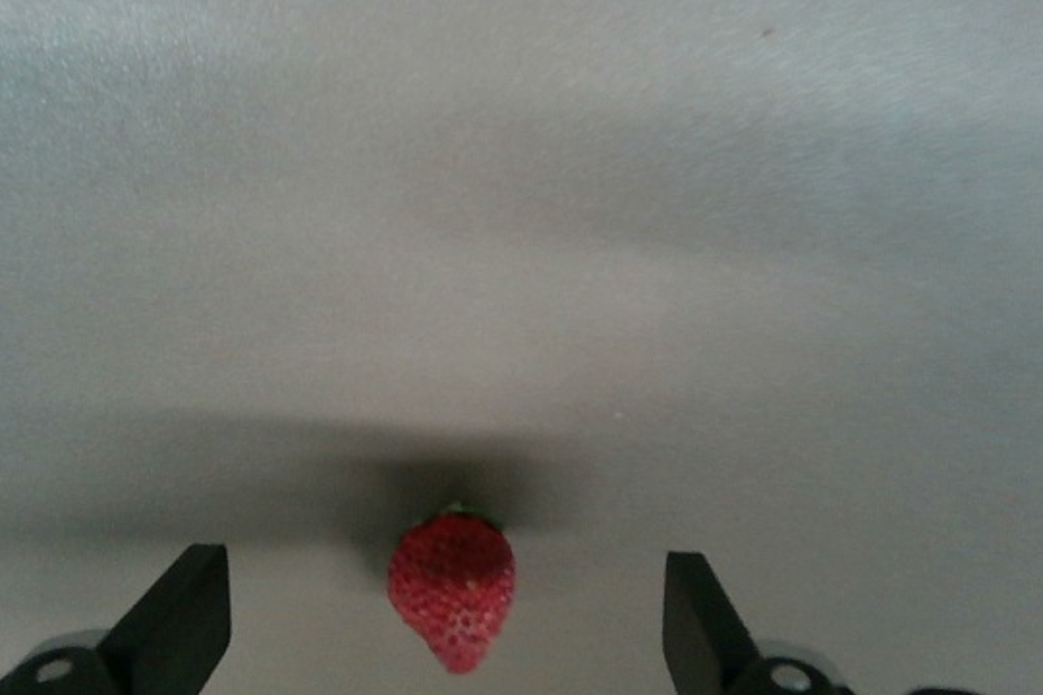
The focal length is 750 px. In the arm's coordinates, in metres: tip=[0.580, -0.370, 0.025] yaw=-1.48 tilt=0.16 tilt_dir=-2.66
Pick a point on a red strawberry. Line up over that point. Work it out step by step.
Red strawberry: at (452, 564)
Going straight down, the gripper lands at: (447, 580)
Offset right in the picture ≈ 0.002 m
Offset up in the picture ≈ 0.002 m
Picture right, in the arm's axes = (cos(yaw), sin(yaw)) = (cos(-1.48), sin(-1.48)) = (0.091, -0.996)
Picture up, in the arm's axes = (-sin(yaw), cos(yaw)) = (0.996, 0.091)
Move = offset right * picture right + offset up * picture up = 0.002 * (0.091, -0.996) + 0.002 * (0.996, 0.091) = (0.002, -0.002) m
Target = tip + move = (0.580, -0.370) + (0.002, -0.002) = (0.582, -0.372) m
Distance to move = sqrt(0.002^2 + (-0.002)^2) = 0.003 m
Already lined up (within 0.02 m)? 0.003 < 0.02, so yes
